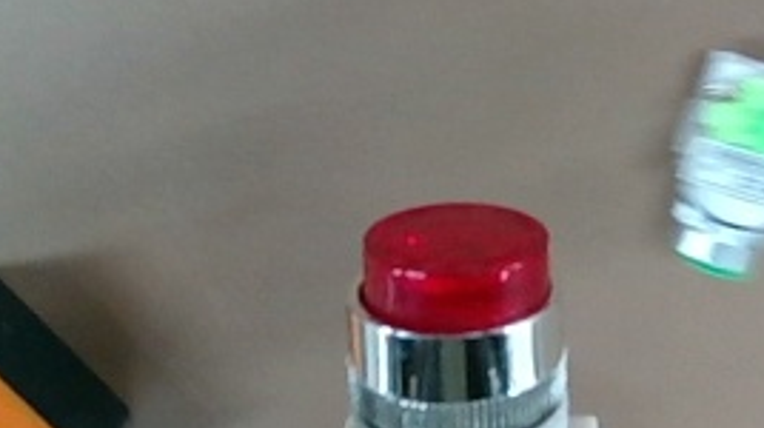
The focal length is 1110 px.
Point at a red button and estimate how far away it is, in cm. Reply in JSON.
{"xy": [448, 269], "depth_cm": 13.0}
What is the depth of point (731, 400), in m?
0.376
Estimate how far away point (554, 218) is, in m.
0.351
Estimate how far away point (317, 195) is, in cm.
35.4
